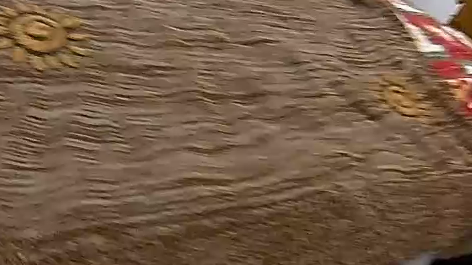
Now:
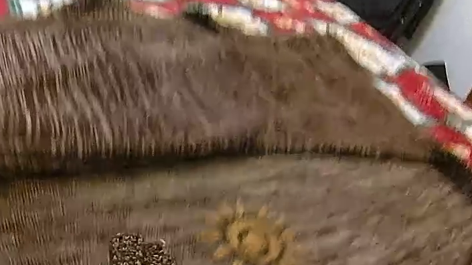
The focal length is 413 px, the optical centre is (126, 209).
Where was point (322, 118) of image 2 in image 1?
out of view
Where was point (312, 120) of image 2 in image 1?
out of view
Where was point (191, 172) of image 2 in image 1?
out of view
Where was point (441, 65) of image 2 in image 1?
hidden
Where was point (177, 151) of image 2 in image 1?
out of view
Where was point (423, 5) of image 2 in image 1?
out of view
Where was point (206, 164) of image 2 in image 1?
out of view
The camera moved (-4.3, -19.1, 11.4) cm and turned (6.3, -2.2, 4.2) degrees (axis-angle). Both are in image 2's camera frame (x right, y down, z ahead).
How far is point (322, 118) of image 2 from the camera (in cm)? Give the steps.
Same point in image 1: out of view, so can't triangulate
Estimated depth ≈ 28.5 cm
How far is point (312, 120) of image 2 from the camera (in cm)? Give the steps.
Same point in image 1: out of view, so can't triangulate
Estimated depth ≈ 27.9 cm
